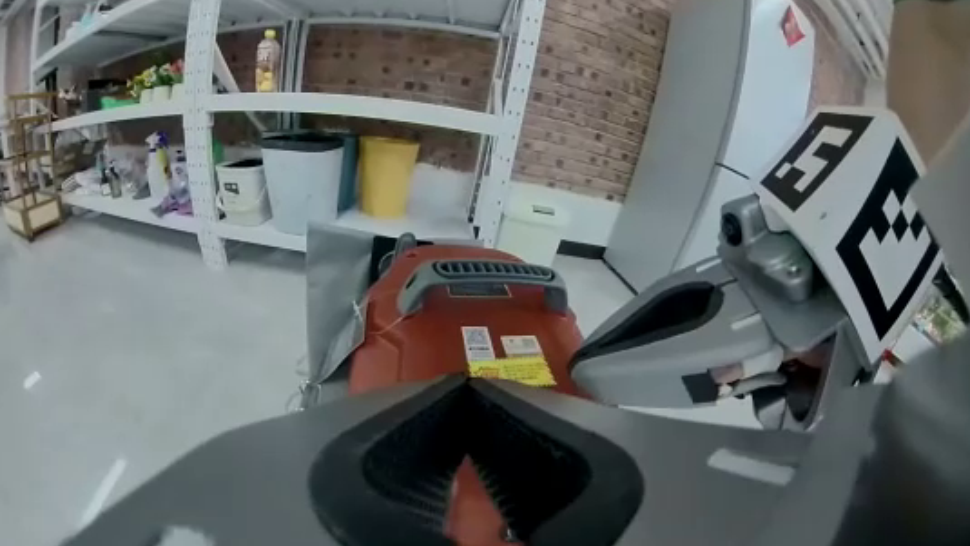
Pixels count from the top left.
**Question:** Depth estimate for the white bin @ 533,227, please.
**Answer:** Around 0.747 m.

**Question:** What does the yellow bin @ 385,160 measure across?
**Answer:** Around 0.189 m.

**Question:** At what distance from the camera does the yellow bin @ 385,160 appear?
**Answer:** Around 0.913 m.

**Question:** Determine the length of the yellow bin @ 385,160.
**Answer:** Around 0.289 m.

